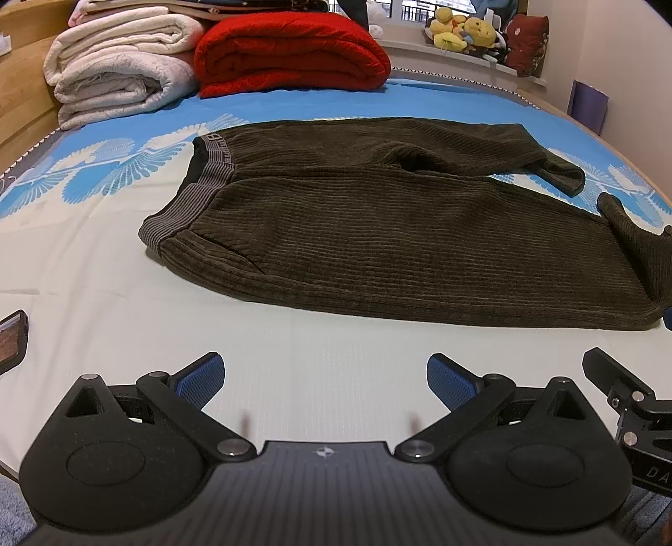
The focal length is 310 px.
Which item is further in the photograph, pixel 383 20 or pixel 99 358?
pixel 383 20

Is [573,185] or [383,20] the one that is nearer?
[573,185]

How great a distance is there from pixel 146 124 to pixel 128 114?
0.20 metres

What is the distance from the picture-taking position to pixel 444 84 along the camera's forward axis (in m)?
1.01

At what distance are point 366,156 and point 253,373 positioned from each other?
33.6cm

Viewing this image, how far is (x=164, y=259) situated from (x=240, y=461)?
28.2cm

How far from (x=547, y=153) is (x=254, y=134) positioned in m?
0.62

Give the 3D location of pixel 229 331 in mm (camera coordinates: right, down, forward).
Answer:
(-82, 41, 249)

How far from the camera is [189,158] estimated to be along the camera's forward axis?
1.548 ft

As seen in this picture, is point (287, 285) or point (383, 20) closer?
point (287, 285)

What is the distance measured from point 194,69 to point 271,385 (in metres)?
0.93

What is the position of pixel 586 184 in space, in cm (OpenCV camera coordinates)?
(59.5, -22.5, 50.9)

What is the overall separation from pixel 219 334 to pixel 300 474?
0.697 feet

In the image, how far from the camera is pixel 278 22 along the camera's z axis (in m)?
0.62

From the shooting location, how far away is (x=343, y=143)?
1.605ft

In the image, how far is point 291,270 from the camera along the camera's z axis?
0.27m

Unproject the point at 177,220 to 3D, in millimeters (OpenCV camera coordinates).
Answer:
(-163, -66, 304)

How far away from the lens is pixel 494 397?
7.8 cm

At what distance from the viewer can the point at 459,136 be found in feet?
1.68

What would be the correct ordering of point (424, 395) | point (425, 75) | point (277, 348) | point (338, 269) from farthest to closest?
1. point (425, 75)
2. point (338, 269)
3. point (277, 348)
4. point (424, 395)

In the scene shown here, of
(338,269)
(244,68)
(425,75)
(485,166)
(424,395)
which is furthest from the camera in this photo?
(425,75)

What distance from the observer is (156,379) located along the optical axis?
0.09 metres

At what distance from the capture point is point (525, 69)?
1061 mm
